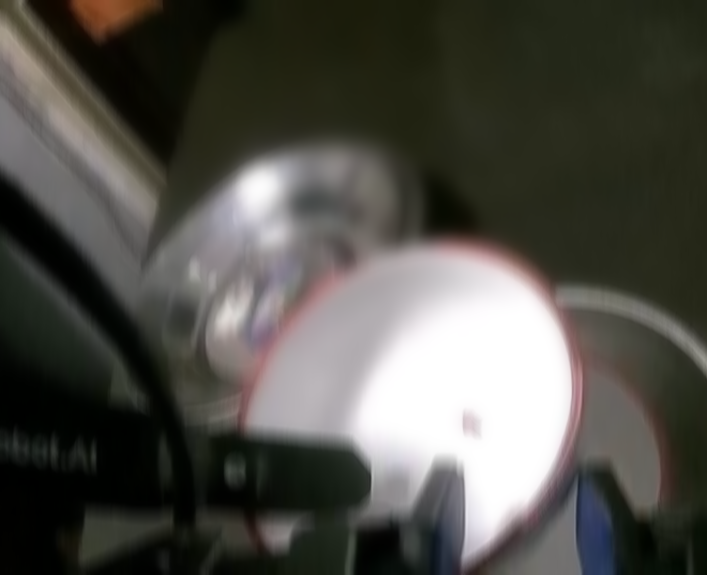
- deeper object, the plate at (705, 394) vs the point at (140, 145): the point at (140, 145)
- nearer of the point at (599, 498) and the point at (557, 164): the point at (599, 498)
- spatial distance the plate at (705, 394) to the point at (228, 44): 60.1 centimeters
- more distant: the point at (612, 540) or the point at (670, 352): the point at (670, 352)
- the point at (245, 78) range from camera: 61.5 centimeters
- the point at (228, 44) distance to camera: 69.4 centimeters
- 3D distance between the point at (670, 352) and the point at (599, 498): 9.9 centimeters
